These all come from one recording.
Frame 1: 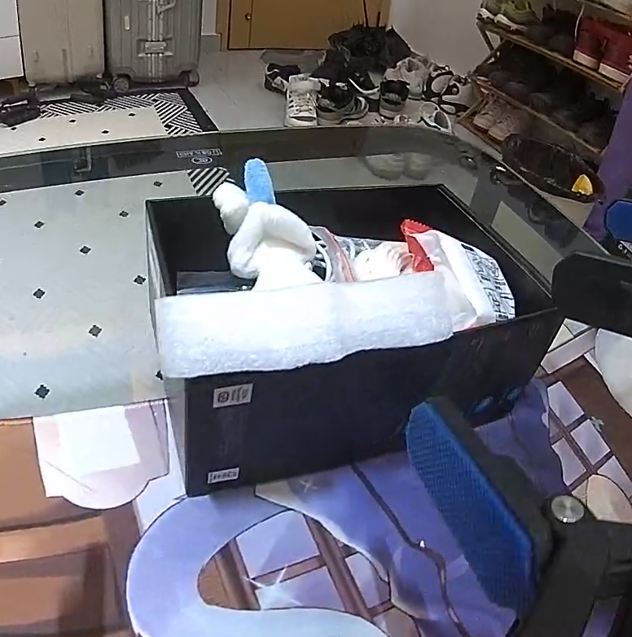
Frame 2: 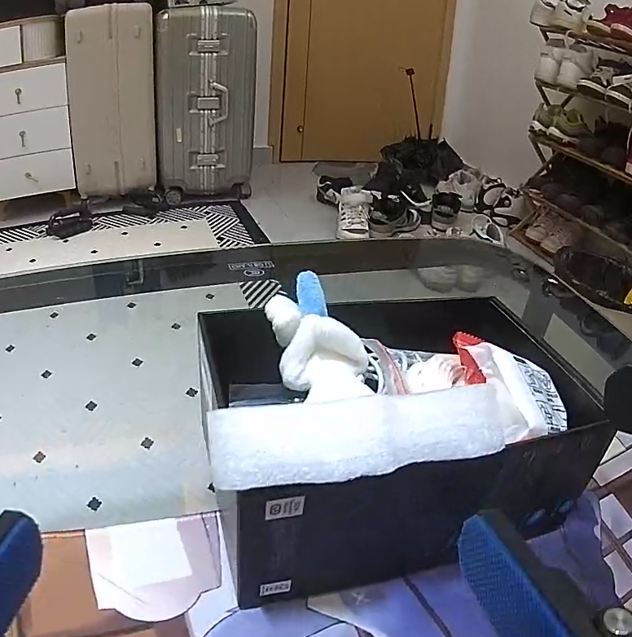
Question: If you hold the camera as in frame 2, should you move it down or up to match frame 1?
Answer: down

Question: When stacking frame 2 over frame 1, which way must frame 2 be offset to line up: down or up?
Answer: up

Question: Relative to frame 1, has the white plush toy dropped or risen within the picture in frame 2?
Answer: dropped

